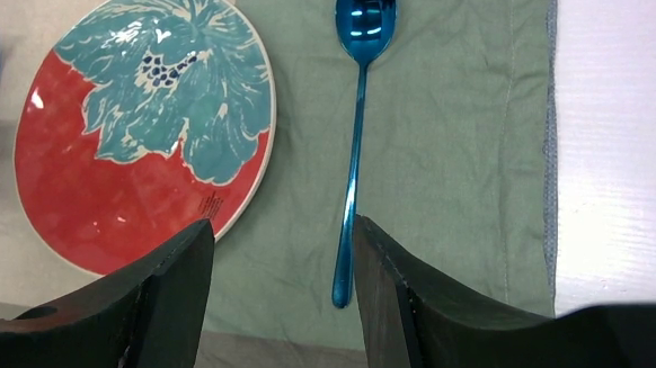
How much reach is still needed along the approach axis to get level with the plate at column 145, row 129? In m, please. Use a full sentence.
=> The remaining forward travel before the fingers are even with the plate is 0.150 m.
Do you know how far the fingertips are from the spoon? In m, please. Use a full sentence.
=> The gap from the gripper tips to the spoon is around 0.178 m.
does the gripper need to shift right to line up with the plate
Return a boolean.
=> false
